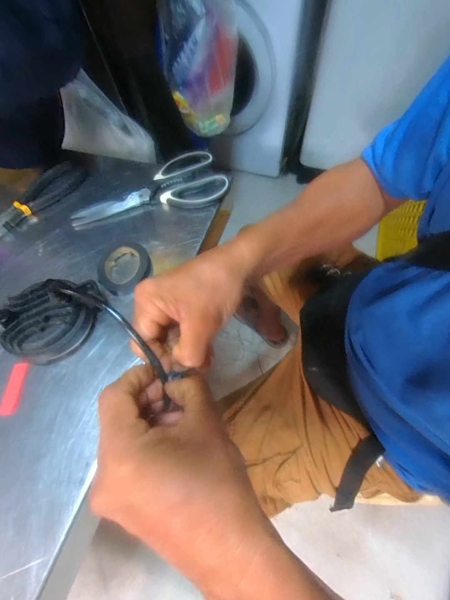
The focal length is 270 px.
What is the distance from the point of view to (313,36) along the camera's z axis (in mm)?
1056

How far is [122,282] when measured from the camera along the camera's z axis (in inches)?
11.20

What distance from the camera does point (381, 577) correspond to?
67.8 centimetres

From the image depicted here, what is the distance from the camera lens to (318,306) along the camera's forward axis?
0.409 meters

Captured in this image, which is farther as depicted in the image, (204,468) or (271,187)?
(271,187)

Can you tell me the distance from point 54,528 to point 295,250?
30.0 centimetres

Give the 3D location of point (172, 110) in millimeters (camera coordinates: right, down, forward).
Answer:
(-155, -562, 807)

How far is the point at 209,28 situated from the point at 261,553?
941mm

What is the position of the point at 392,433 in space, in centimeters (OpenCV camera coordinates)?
(18.9, 15.1, 30.7)

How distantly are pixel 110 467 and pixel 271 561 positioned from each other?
0.311ft

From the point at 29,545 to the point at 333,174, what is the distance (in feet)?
1.363

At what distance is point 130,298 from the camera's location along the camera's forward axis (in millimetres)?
285

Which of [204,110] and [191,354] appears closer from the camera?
[191,354]

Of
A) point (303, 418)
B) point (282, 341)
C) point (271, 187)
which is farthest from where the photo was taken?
point (271, 187)

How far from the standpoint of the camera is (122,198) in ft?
1.146

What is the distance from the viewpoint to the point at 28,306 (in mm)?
245

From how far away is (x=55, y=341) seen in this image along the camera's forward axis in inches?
9.33

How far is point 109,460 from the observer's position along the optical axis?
0.141 m

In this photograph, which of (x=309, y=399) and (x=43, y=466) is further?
(x=309, y=399)

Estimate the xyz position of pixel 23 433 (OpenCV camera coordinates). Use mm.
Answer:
(-168, 111, 227)

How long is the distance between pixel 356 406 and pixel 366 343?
102 mm

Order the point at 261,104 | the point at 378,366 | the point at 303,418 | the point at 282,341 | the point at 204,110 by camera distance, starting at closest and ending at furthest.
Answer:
the point at 378,366 → the point at 303,418 → the point at 204,110 → the point at 282,341 → the point at 261,104

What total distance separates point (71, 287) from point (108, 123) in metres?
0.359
